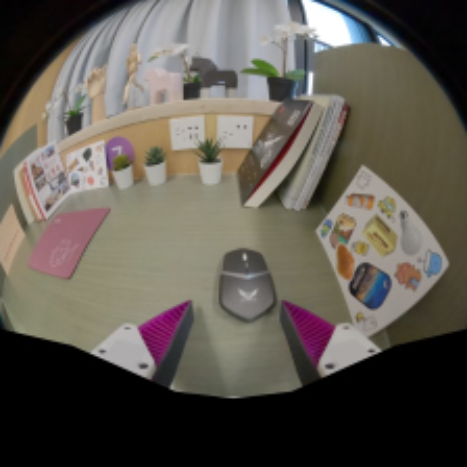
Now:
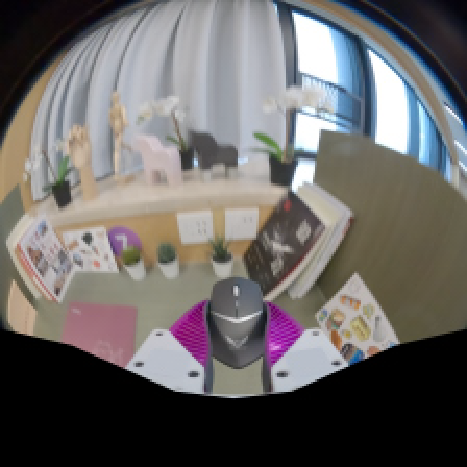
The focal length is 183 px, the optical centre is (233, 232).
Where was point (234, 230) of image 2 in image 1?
[227, 136]
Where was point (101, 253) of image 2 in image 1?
[96, 167]
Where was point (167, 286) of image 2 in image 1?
[149, 191]
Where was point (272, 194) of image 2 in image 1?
[268, 104]
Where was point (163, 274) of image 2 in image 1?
[149, 181]
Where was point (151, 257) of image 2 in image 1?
[141, 169]
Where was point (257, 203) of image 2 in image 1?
[252, 111]
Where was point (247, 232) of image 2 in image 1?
[240, 140]
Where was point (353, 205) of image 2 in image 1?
[348, 97]
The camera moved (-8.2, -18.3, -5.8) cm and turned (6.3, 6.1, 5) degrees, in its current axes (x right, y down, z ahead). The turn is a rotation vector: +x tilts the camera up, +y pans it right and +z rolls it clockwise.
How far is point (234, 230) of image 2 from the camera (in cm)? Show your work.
Match in image 1: (227, 136)
Lens distortion: too large to triangulate
Depth: about 49.4 cm
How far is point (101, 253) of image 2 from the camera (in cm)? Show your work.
Match in image 1: (96, 167)
Lens distortion: too large to triangulate
Depth: about 44.5 cm
